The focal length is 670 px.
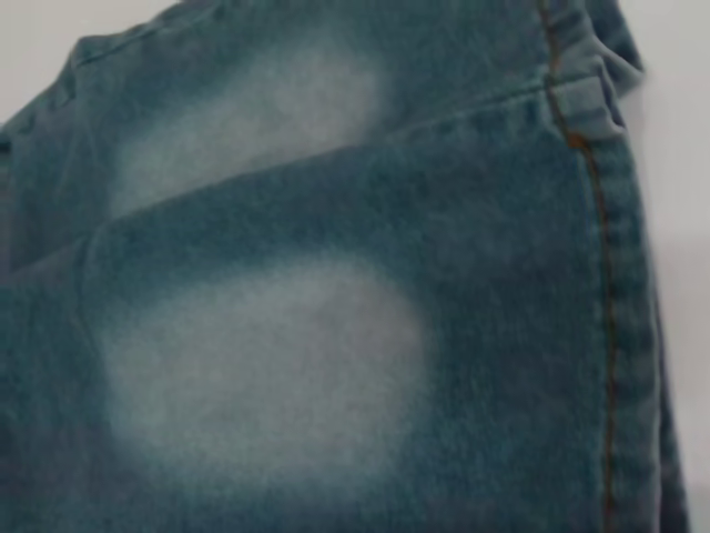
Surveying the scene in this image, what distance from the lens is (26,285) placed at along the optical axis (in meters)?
0.378

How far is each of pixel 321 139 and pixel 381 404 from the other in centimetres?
12.3

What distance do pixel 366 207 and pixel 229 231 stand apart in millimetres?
71

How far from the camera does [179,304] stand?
1.031 feet

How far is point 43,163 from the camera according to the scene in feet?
1.404

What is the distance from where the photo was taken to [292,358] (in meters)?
0.280

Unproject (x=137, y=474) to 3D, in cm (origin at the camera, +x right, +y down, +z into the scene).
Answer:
(-10.4, 9.6, 31.3)

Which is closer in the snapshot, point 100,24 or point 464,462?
point 464,462

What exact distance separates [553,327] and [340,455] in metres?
0.095

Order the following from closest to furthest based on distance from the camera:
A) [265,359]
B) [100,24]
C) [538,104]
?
[538,104] < [265,359] < [100,24]

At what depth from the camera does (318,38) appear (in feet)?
1.036

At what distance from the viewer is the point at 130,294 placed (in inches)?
12.92

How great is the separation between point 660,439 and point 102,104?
13.48 inches

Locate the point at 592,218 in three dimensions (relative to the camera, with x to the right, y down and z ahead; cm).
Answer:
(7.5, -1.6, 22.1)

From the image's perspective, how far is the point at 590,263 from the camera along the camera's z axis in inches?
8.65

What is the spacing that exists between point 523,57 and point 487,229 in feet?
0.223

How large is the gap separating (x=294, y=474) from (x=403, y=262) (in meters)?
0.095

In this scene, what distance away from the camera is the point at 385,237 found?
26.1 cm

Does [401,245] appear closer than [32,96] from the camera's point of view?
Yes

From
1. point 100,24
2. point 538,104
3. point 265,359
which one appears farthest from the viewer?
point 100,24

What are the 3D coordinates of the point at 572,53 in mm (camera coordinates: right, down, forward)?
(66, -67, 213)

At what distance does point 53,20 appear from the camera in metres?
0.467
